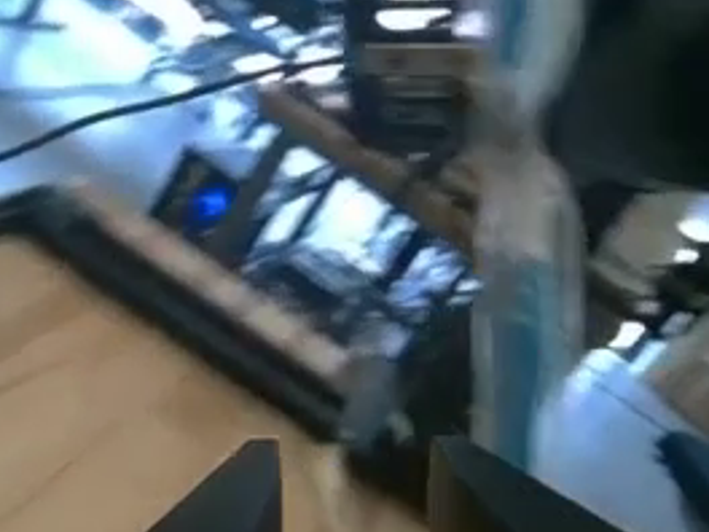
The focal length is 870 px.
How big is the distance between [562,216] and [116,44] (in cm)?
449.1

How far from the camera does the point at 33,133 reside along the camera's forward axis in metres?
3.304

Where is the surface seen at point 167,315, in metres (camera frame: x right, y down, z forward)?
(-0.149, 0.040, 0.678)

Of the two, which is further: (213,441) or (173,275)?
(173,275)

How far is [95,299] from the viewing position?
661 millimetres

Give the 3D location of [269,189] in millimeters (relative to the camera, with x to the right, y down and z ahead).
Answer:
(-195, -171, 1964)

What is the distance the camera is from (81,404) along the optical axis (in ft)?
1.747

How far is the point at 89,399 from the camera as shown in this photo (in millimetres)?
544

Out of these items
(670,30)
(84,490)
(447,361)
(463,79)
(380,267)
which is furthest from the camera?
(380,267)

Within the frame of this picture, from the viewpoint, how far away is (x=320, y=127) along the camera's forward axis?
1874 millimetres

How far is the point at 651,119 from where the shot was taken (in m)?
0.200

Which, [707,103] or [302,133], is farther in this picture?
[302,133]

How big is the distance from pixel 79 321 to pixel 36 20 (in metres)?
4.245

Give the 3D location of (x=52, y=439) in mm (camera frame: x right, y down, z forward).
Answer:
(-176, 101, 489)

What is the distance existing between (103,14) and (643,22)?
4.523 meters

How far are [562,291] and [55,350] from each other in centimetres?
46.7

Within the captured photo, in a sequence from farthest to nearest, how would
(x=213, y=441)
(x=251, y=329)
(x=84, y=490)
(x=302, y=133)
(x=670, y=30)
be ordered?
(x=302, y=133)
(x=251, y=329)
(x=213, y=441)
(x=84, y=490)
(x=670, y=30)

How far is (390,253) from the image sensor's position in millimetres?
3209

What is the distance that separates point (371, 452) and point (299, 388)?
7.9 centimetres

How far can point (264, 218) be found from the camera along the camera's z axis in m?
2.191

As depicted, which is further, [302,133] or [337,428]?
[302,133]

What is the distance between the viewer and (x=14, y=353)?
54.0 cm

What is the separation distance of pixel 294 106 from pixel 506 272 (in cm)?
177.2
